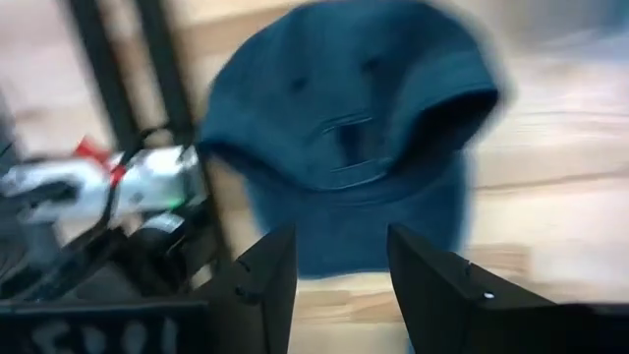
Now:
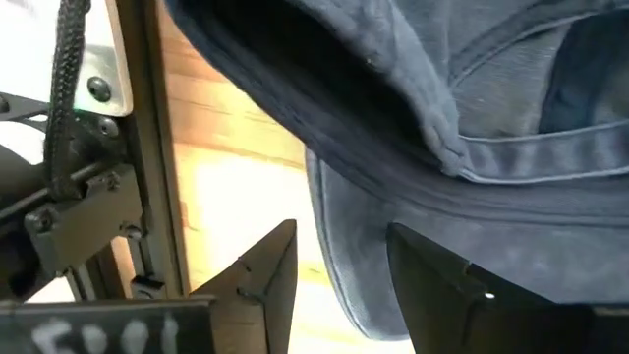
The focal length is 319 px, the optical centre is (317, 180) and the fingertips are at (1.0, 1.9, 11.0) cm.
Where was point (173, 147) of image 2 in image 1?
[227, 215]
